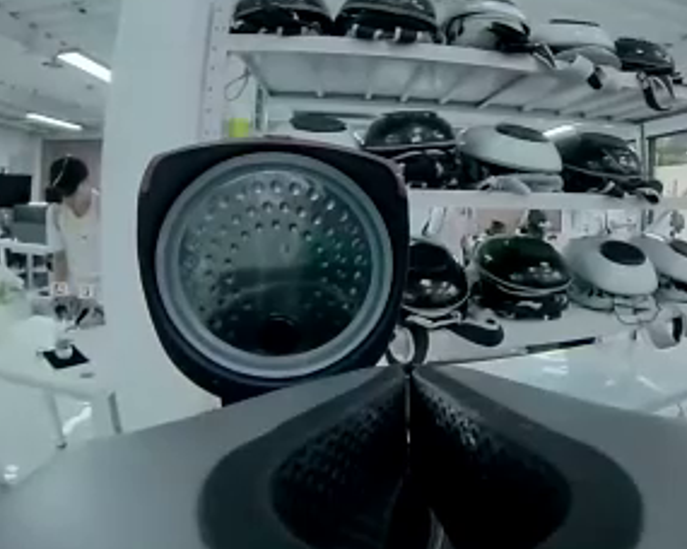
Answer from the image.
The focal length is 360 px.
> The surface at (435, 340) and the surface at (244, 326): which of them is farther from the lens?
the surface at (435, 340)
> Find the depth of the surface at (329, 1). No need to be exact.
226 centimetres
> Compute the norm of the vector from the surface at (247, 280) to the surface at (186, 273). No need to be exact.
6 centimetres
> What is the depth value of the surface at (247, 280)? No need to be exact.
37 centimetres
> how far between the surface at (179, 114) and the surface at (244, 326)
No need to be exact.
73 centimetres
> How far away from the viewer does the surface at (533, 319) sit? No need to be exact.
113 centimetres
